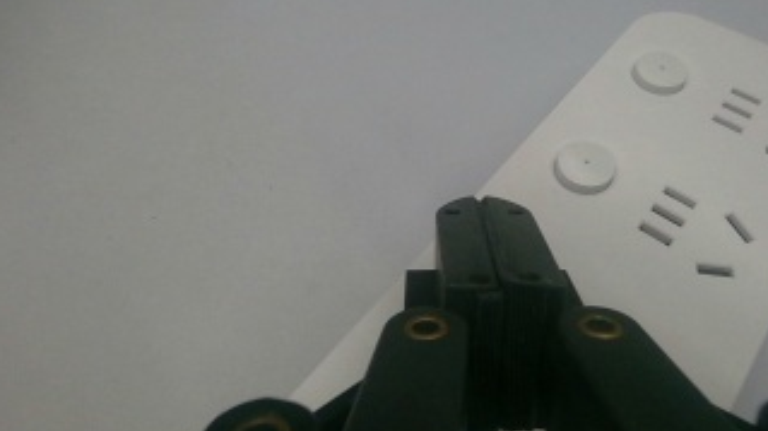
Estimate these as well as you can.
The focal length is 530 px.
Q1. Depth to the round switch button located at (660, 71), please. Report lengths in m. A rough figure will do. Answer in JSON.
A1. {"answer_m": 0.14}

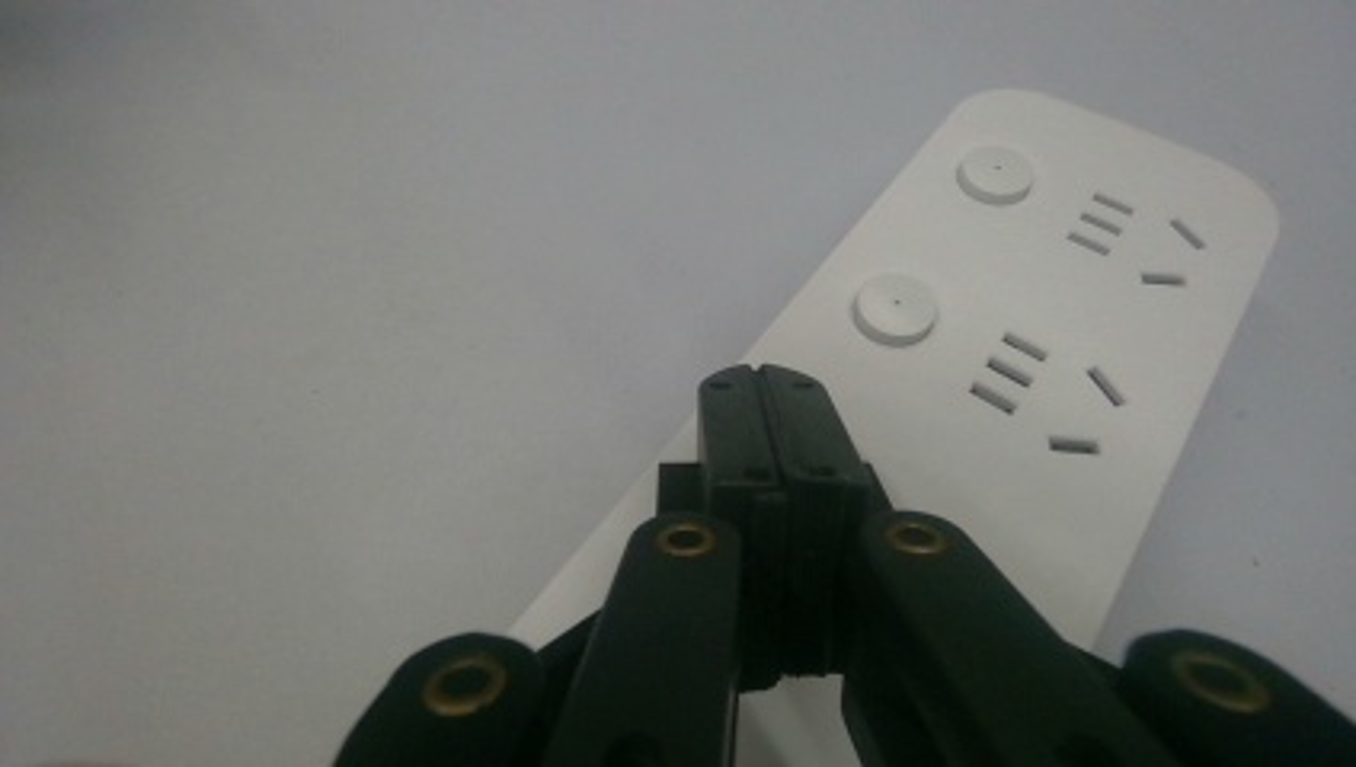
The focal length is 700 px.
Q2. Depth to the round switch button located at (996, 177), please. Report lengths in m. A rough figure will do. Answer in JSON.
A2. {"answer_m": 0.14}

